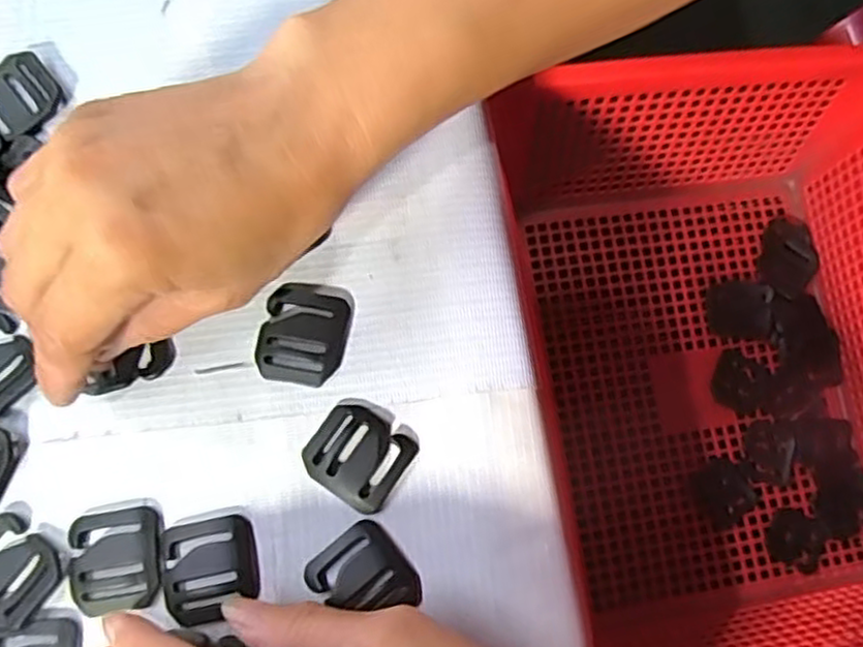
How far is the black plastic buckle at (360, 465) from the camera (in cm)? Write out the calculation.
Opposite edges: (319, 426), (399, 483)
Actual size ≈ 3.5 cm
Size in the image = √((399 − 319)² + (483 − 426)²) = 98 px
Focal length ≈ 720 px
Depth = focal length × actual size / size in the image = 720 × 3.5 / 98 = 25.7 cm
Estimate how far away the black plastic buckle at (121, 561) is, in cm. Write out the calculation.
Opposite edges: (116, 508), (116, 612)
Actual size ≈ 3.7 cm
Size in the image = 612 − 508 = 104 px
Depth = focal length × actual size / size in the image = 720 × 3.7 / 104 = 25.6 cm
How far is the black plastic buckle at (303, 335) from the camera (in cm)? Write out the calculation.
Opposite edges: (312, 283), (293, 384)
Actual size ≈ 3.8 cm
Size in the image = √((312 − 293)² + (384 − 283)²) = 103 px
Depth = focal length × actual size / size in the image = 720 × 3.8 / 103 = 26.6 cm
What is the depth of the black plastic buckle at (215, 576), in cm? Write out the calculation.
Opposite edges: (212, 517), (212, 623)
Actual size ≈ 3.7 cm
Size in the image = 623 − 517 = 106 px
Depth = focal length × actual size / size in the image = 720 × 3.7 / 106 = 25.1 cm
